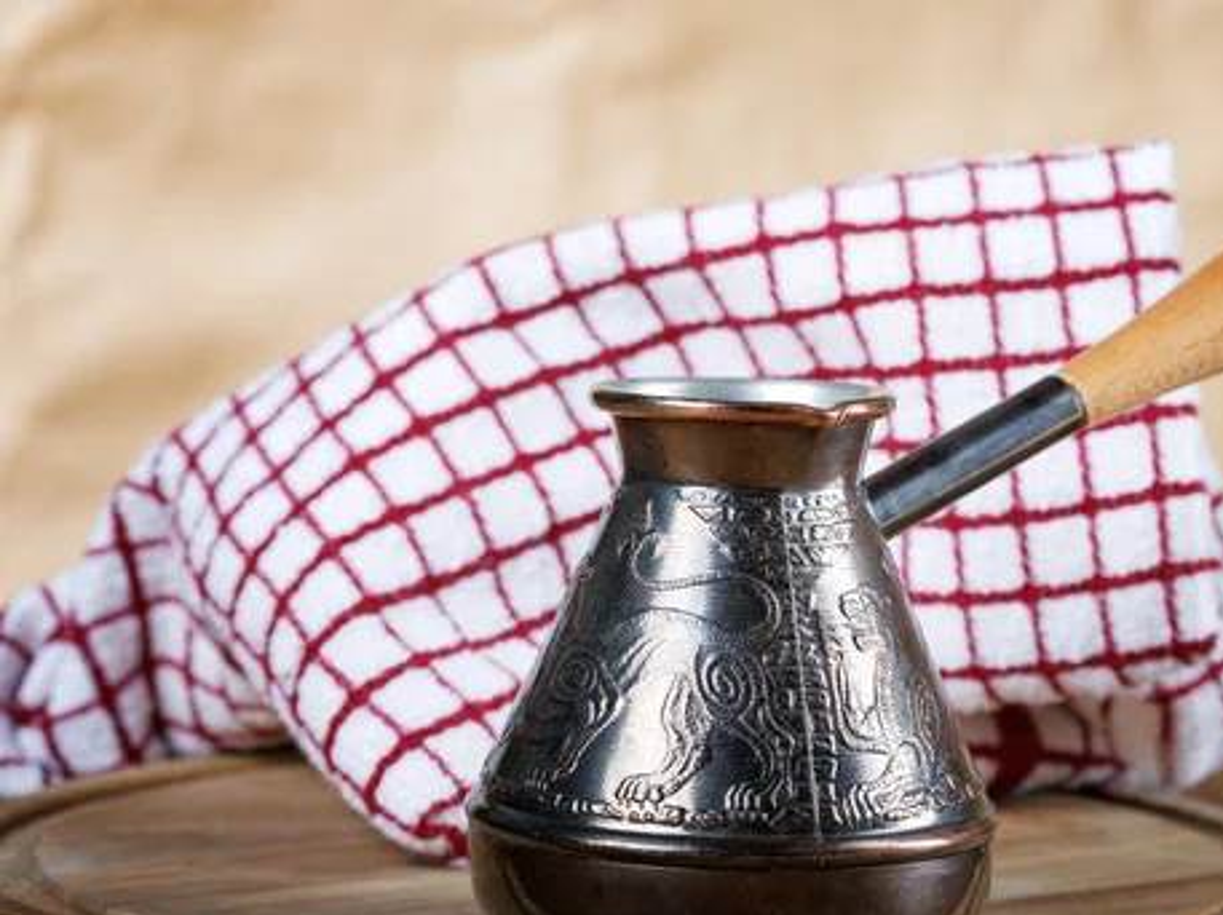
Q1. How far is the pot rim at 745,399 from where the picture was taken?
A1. 22.3 inches

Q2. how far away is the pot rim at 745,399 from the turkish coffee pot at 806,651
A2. 1.8 inches

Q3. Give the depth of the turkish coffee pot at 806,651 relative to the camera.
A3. 22.4 inches

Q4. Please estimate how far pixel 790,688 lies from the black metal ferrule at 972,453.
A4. 2.8 inches

